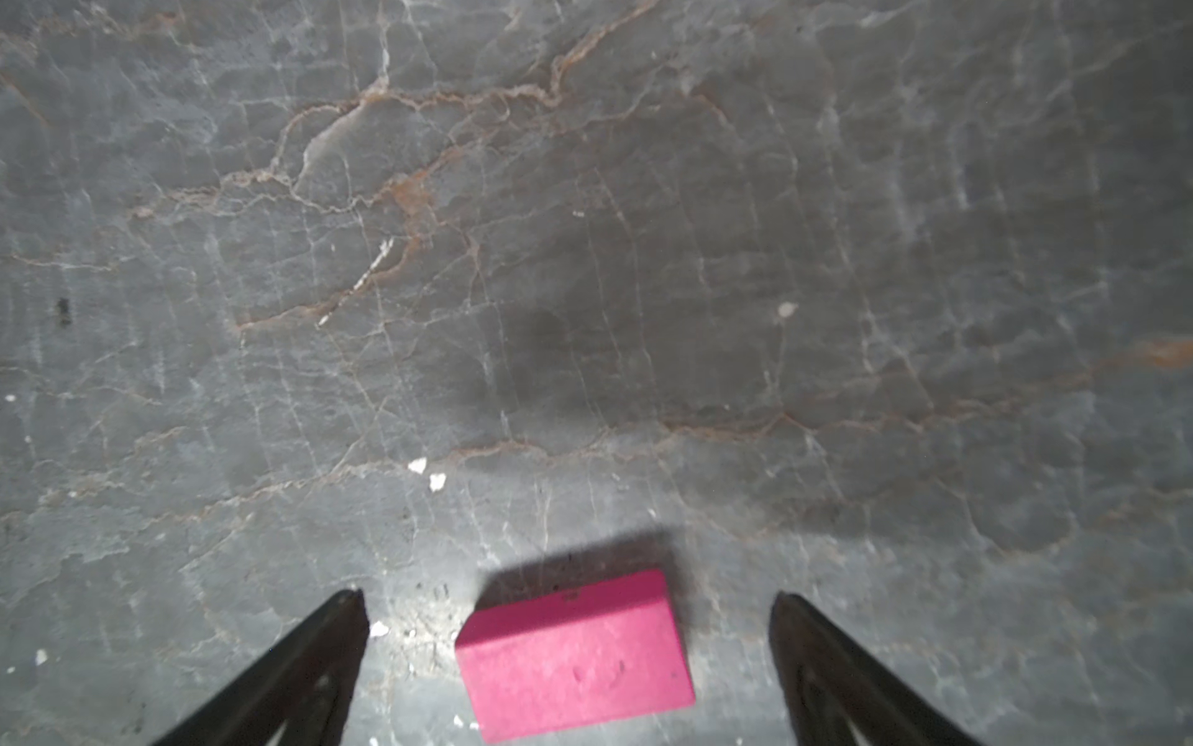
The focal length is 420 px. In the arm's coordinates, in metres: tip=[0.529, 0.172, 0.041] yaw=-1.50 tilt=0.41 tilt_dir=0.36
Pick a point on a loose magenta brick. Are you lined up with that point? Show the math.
Loose magenta brick: at (573, 659)
Going straight down, the gripper lands at: (588, 554)
Gap right in the picture ≈ -0.002 m
Gap up in the picture ≈ -0.021 m
Picture right, in the arm's axes = (cos(yaw), sin(yaw)) = (cos(-1.50), sin(-1.50)) = (0.071, -0.997)
Picture up, in the arm's axes = (-sin(yaw), cos(yaw)) = (0.997, 0.071)
Move = gap right * picture right + gap up * picture up = -0.002 * (0.071, -0.997) + (-0.021) * (0.997, 0.071) = (-0.021, 0.001) m
Goal = tip + move = (0.529, 0.172) + (-0.021, 0.001) = (0.508, 0.173) m
Distance to move = sqrt((-0.021)^2 + 0.001^2) = 0.021 m
Lined up (within 0.02 m)? 0.021 >= 0.02, so no
